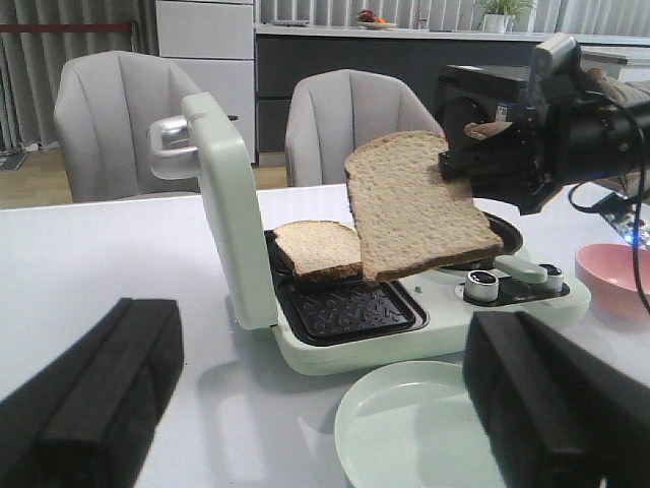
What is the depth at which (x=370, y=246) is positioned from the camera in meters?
0.40

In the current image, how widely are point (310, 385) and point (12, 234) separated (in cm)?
53.4

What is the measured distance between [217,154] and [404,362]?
27.2 cm

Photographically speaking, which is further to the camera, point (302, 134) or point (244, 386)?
point (302, 134)

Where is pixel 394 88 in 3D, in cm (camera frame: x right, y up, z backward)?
(20.4, 39.3, -148.2)

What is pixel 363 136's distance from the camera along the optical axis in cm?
149.2

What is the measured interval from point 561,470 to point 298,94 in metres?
1.39

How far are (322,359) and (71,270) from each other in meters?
0.40

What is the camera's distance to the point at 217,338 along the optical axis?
52.9 centimetres

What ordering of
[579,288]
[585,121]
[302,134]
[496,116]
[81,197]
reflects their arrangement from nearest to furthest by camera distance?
[585,121] → [579,288] → [302,134] → [81,197] → [496,116]

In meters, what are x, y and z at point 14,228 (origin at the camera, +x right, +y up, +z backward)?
(-0.468, -0.010, -0.756)

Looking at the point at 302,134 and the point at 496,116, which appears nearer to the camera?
the point at 302,134

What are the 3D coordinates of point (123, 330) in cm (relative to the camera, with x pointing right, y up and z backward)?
(-3.8, -2.1, -9.4)

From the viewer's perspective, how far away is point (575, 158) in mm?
387

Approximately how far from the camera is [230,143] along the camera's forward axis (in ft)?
1.05

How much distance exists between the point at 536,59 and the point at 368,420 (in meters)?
0.34

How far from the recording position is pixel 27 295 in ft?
1.95

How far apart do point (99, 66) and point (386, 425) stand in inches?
59.86

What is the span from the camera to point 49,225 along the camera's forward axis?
769 millimetres

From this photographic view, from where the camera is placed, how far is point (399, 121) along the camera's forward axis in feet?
4.84

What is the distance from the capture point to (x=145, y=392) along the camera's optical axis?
0.09m

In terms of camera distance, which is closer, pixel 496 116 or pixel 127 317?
pixel 127 317

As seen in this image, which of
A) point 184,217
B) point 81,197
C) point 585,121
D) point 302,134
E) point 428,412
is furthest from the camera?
point 81,197
